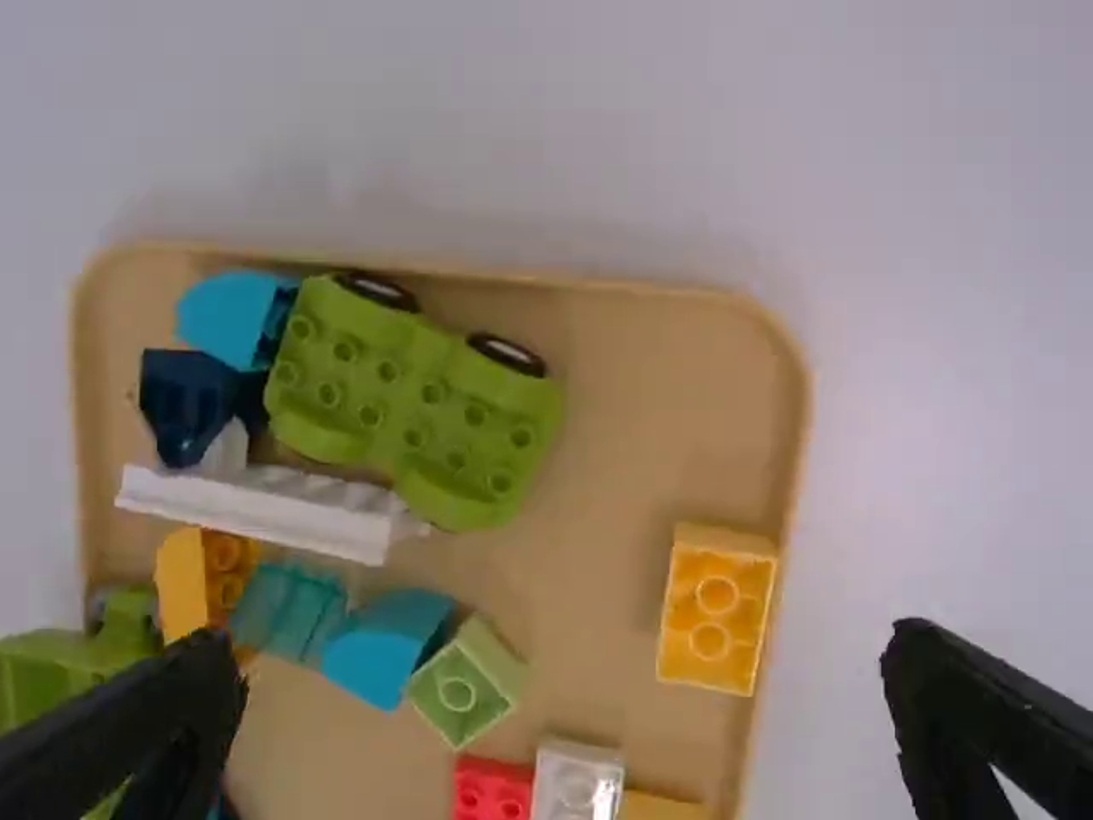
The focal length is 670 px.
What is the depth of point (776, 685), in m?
0.24
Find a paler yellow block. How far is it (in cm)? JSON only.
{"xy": [202, 564], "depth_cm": 23.4}
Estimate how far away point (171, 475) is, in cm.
22.0
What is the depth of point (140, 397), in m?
0.23
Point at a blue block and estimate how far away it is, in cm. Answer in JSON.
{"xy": [400, 627], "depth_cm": 23.2}
